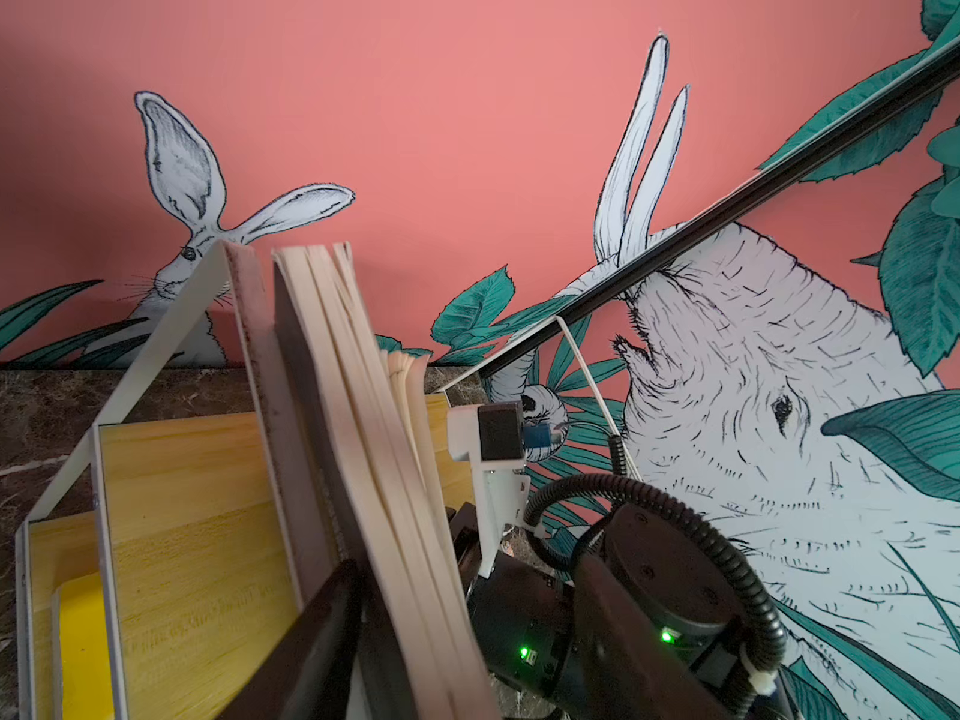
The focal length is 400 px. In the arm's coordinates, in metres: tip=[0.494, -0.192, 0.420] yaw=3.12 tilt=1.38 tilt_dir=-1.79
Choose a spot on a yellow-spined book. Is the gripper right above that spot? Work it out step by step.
Yellow-spined book: at (83, 686)
Going straight down, the gripper lands at: (174, 693)
Gap right in the image ≈ -0.014 m
Gap up in the image ≈ 0.019 m
Image right, in the arm's axes = (cos(yaw), sin(yaw)) = (cos(3.12), sin(3.12)) = (-1.000, 0.022)
Image up, in the arm's axes = (-sin(yaw), cos(yaw)) = (-0.022, -1.000)
Move = gap right × image right + gap up × image up = -0.014 × (-1.000, 0.022) + 0.019 × (-0.022, -1.000) = (0.014, -0.019) m
Goal = tip + move = (0.494, -0.192) + (0.014, -0.019) = (0.508, -0.211) m
Length of the move = √(0.014² + (-0.019)²) = 0.024 m
Lined up (within 0.02 m)? 0.024 ≥ 0.02, so no
